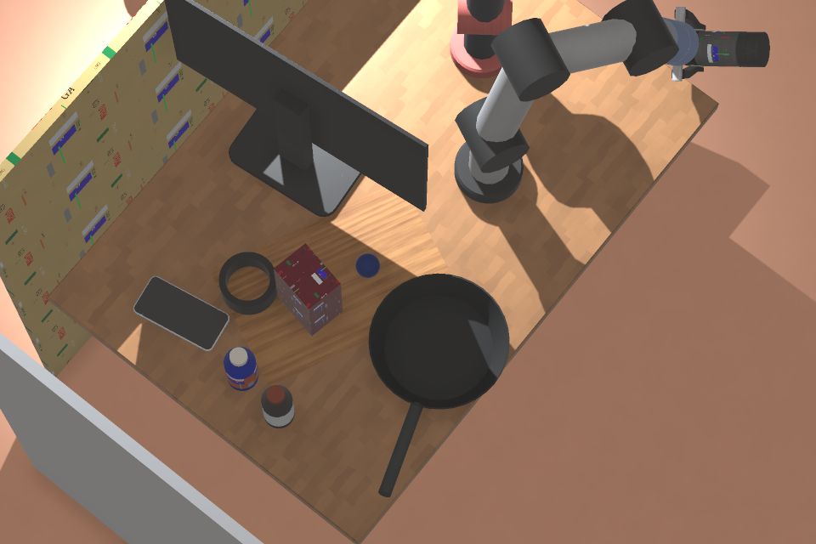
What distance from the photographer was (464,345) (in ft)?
14.720

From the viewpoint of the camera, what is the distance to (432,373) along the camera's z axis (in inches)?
176.04

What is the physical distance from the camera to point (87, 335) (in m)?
5.239

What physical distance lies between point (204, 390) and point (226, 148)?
440 mm

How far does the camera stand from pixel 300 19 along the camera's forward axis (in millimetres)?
4670

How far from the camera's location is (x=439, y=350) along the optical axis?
14.710ft

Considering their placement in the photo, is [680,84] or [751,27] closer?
[680,84]

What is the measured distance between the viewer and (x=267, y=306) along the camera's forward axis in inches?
177.14

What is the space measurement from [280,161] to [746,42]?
0.833m

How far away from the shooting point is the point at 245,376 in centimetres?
438.1

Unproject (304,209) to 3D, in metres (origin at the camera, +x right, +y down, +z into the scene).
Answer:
(-0.180, -0.109, 4.563)

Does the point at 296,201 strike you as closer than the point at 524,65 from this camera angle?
No

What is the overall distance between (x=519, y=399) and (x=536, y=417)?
5.0cm

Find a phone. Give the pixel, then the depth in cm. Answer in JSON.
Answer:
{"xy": [181, 314], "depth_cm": 449.7}

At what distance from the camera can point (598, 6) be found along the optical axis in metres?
5.485

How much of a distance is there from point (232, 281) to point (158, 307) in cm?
13.5

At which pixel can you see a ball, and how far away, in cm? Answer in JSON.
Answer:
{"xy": [367, 265], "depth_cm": 448.9}

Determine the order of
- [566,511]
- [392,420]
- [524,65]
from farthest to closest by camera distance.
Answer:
1. [566,511]
2. [392,420]
3. [524,65]

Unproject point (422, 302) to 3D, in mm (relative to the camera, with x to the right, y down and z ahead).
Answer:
(26, 52, 4509)
